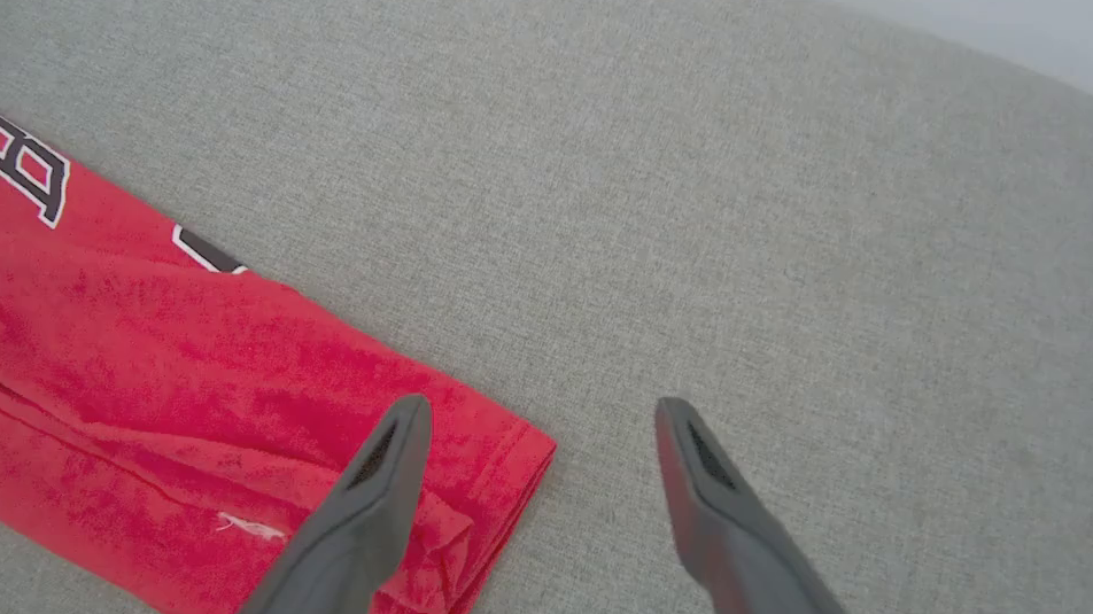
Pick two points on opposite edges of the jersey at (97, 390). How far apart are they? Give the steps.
Physical size: about 12.4 cm
Opposite edges: (16, 530), (184, 243)
Apparent size = sqrt((184 - 16)^2 + (530 - 243)^2) = 333 px
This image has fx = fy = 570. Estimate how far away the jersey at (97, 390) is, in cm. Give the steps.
Distance = focal length * physical size / apparent size = 570 * 12.4 / 333 = 21.2 cm
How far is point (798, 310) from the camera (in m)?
0.240
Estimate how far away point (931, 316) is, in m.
0.243
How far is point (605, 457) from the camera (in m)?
0.218
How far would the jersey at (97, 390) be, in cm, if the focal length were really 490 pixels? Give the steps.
Distance = focal length * physical size / apparent size = 490 * 12.4 / 333 = 18.2 cm
